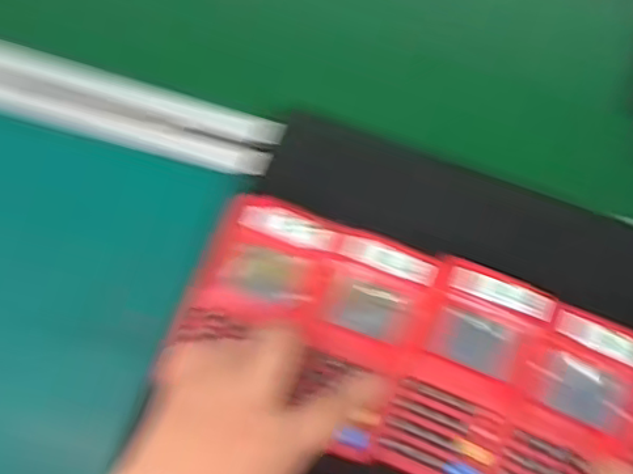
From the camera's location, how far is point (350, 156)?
482 mm

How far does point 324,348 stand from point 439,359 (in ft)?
0.21

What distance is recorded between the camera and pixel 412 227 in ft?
1.60

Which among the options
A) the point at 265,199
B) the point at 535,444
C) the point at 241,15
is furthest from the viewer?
the point at 241,15

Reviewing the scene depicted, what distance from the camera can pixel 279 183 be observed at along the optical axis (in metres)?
0.47

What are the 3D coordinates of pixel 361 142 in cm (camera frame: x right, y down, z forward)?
(2.9, -6.2, 48.1)

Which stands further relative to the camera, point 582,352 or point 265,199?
point 265,199

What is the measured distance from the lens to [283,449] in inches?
13.50

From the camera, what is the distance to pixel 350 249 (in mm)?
422

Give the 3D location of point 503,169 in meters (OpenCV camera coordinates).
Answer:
(0.214, -0.077, 0.845)

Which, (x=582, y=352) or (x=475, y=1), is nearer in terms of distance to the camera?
(x=582, y=352)

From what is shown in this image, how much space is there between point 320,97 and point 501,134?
0.686ft

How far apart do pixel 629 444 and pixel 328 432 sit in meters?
0.16

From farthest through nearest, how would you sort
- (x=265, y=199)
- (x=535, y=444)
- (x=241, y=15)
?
(x=241, y=15) > (x=265, y=199) > (x=535, y=444)

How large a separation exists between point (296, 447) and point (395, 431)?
0.07 metres

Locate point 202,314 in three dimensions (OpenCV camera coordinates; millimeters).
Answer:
(-63, 43, 404)

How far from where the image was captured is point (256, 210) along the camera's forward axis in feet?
1.41

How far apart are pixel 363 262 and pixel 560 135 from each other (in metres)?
0.48

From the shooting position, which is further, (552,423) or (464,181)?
(464,181)

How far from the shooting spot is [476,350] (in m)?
0.40

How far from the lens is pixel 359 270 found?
16.35 inches

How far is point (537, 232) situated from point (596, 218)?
1.42 inches

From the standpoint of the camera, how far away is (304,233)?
426 millimetres
